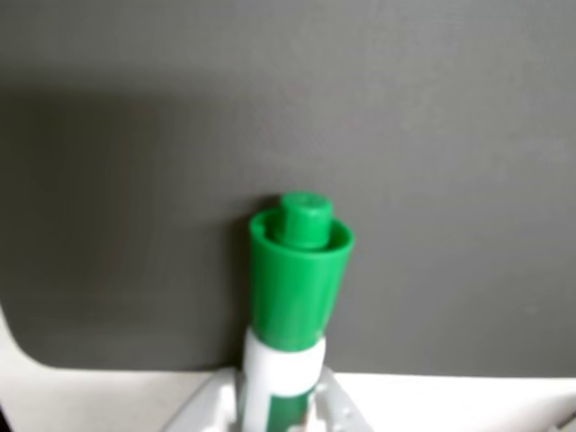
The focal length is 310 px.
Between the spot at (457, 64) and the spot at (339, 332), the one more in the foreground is the spot at (457, 64).
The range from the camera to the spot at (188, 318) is 71 mm.
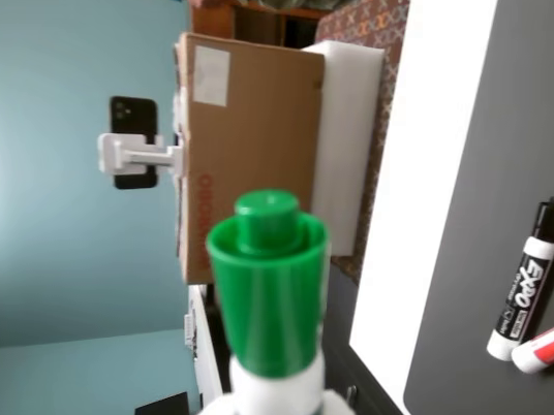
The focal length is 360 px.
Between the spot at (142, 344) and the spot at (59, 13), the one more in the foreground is the spot at (59, 13).
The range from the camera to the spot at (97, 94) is 2534 mm.
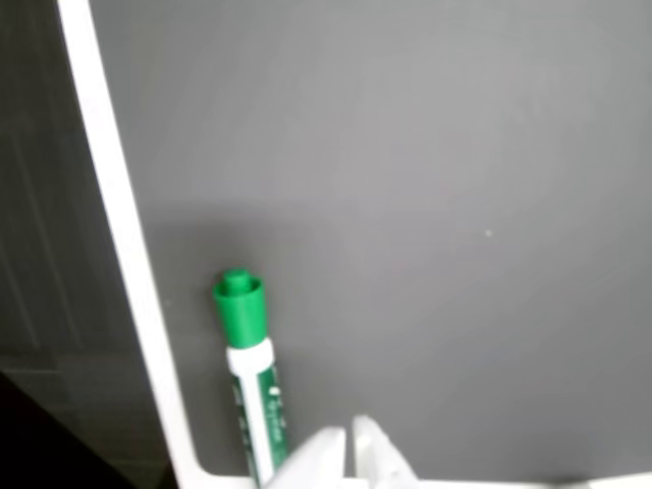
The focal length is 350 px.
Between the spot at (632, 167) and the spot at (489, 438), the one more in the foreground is the spot at (632, 167).
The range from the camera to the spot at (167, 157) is 122 mm.
